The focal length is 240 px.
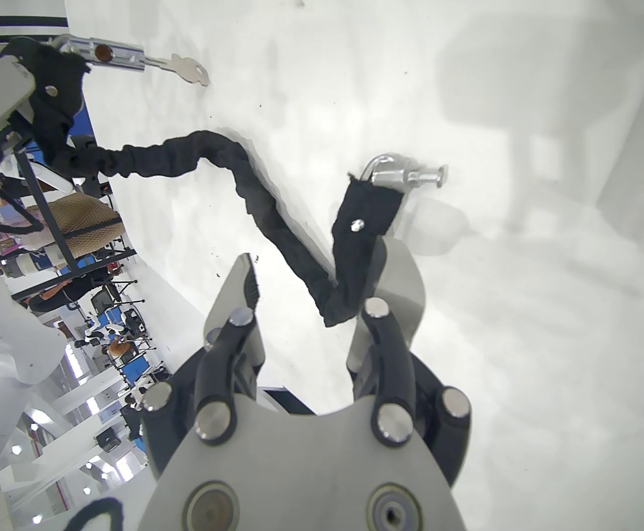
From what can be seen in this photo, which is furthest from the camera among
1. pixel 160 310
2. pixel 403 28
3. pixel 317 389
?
pixel 160 310

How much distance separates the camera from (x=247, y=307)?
3.51 inches

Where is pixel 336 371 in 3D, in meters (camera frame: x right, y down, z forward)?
(0.025, 0.127, 0.251)

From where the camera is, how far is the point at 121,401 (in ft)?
15.670

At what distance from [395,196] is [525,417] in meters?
0.166

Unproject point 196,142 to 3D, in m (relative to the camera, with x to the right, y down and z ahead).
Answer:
(-0.097, -0.091, 0.197)

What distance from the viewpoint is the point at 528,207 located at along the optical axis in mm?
104

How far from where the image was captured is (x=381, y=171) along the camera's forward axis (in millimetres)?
128

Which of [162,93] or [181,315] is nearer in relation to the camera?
[162,93]

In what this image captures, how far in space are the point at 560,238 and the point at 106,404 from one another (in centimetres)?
726.8

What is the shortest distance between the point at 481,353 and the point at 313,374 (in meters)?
0.193

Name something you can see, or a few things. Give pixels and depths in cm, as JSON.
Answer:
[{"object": "black-sleeved lock", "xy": [221, 151], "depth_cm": 19.9}, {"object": "desk", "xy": [503, 302], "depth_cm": 12.6}, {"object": "key", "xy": [188, 69], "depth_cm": 19.2}]

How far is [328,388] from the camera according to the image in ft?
0.902

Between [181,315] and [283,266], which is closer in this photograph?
[283,266]

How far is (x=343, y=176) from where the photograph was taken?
0.519ft

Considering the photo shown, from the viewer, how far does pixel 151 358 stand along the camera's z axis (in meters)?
4.780

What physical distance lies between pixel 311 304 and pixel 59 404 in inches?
274.43

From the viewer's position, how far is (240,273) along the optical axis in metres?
0.109
